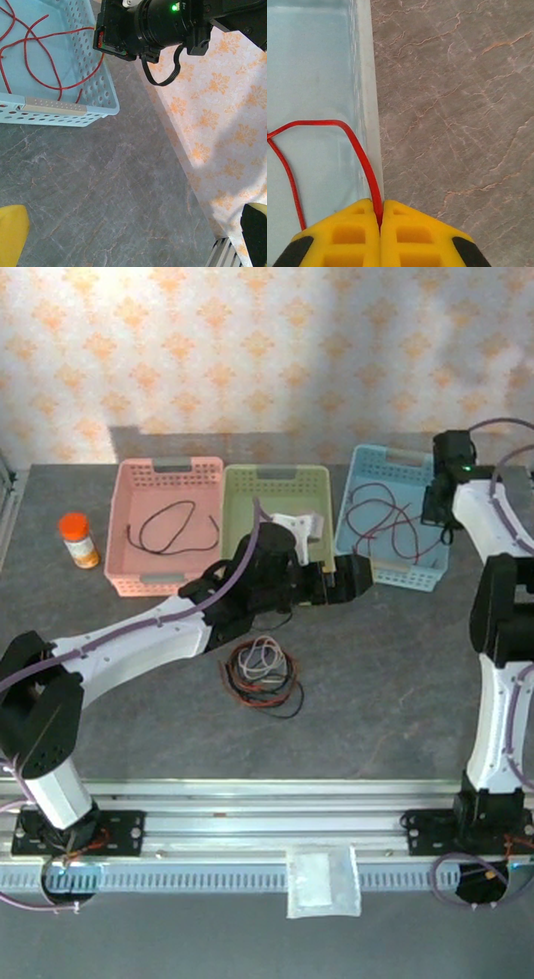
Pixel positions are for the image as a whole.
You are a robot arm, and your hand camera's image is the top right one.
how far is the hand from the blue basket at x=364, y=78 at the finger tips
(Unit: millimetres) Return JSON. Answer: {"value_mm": 60}
